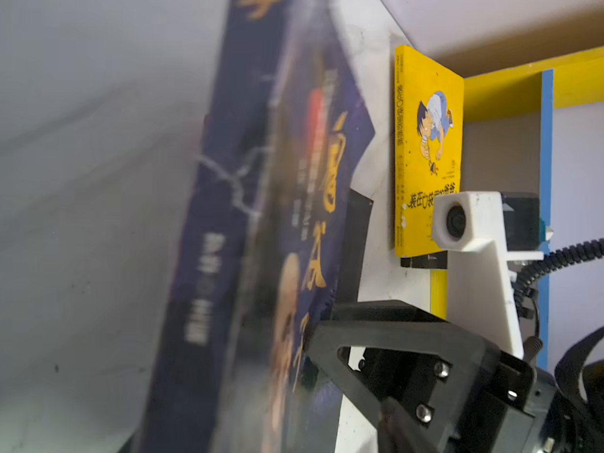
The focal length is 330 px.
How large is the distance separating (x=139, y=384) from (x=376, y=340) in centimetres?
10.4

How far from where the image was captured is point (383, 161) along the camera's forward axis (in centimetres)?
35.0

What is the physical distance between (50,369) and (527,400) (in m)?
0.187

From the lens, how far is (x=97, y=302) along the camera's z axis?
0.116 metres

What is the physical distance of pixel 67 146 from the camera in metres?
0.108

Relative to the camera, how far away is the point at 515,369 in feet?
0.504

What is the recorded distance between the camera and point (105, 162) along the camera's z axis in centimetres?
11.8

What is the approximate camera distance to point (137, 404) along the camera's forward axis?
12.9cm

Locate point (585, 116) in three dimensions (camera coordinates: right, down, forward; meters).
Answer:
(0.465, -0.169, 0.571)

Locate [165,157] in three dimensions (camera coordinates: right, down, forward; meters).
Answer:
(-0.059, -0.028, 0.138)

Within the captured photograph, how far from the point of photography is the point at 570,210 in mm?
586

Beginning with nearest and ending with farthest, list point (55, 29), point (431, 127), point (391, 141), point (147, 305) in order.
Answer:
1. point (55, 29)
2. point (147, 305)
3. point (391, 141)
4. point (431, 127)

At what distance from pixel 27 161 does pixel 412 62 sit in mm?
364

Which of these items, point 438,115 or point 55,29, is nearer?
point 55,29

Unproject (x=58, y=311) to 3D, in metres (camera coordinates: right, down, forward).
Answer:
(-0.083, 0.027, 0.106)

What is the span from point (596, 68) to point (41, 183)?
23.56 inches

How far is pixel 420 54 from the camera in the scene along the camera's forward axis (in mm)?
373

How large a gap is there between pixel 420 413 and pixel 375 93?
0.889 ft

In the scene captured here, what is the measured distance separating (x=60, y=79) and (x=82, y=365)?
0.093 m

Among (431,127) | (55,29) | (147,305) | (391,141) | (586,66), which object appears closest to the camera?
(55,29)

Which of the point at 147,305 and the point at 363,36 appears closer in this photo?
the point at 147,305

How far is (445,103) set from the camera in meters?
0.419

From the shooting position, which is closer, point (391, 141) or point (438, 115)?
point (391, 141)
